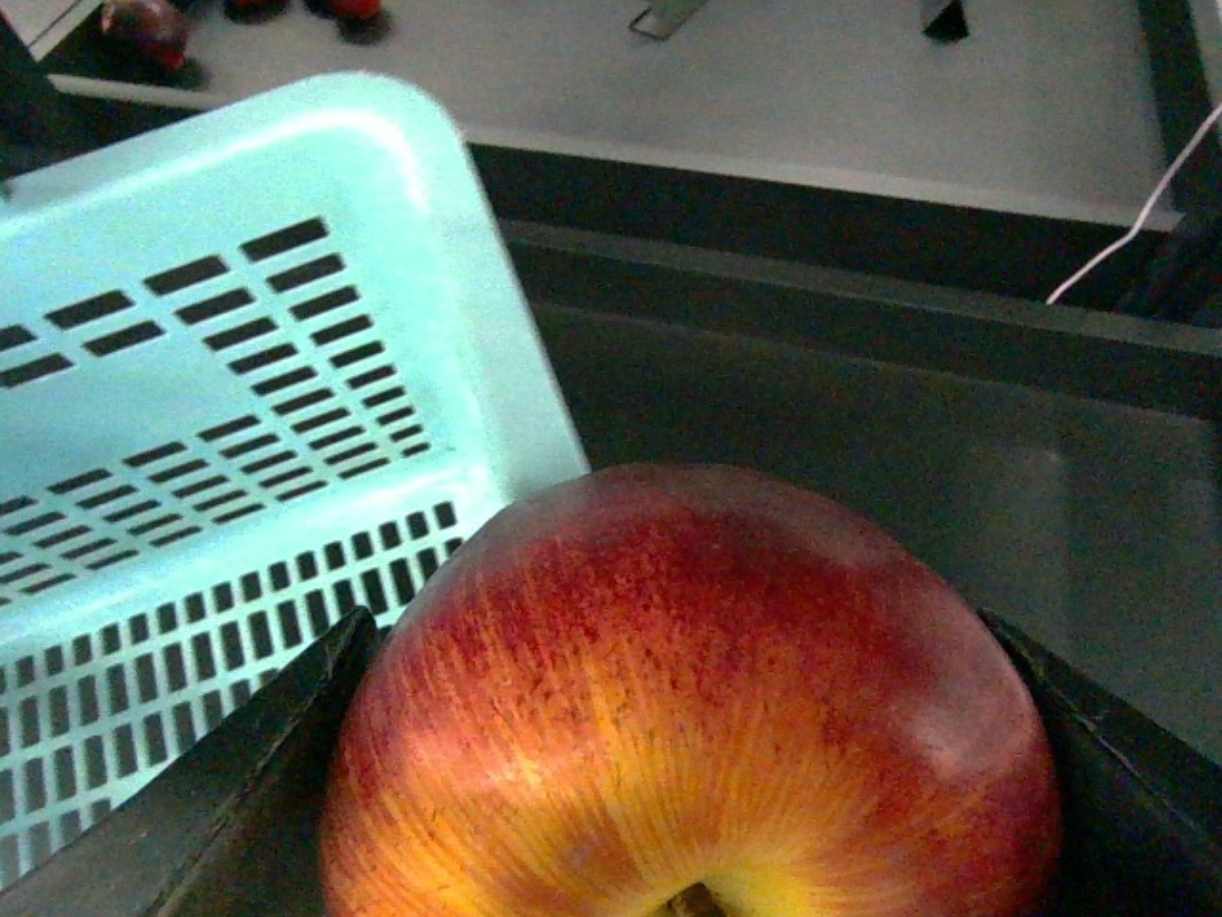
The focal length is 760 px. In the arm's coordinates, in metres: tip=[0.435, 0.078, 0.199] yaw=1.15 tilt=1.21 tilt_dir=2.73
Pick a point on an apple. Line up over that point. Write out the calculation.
Apple: at (688, 709)
Going straight down, the gripper lands at: (671, 638)
Offset right in the image: about -0.001 m
Offset up in the image: about -0.022 m
Image right, in the arm's axes = (cos(yaw), sin(yaw)) = (cos(1.15), sin(1.15)) = (0.408, 0.913)
Image up, in the arm's axes = (-sin(yaw), cos(yaw)) = (-0.913, 0.408)
Move = offset right * image right + offset up * image up = -0.001 * (0.408, 0.913) + (-0.022) * (-0.913, 0.408) = (0.020, -0.010) m
New position = tip + move = (0.435, 0.078) + (0.020, -0.010) = (0.455, 0.068) m
Distance to move = sqrt(0.020^2 + (-0.010)^2) = 0.022 m
Lined up before the move (within 0.02 m)? 0.022 >= 0.02, so no
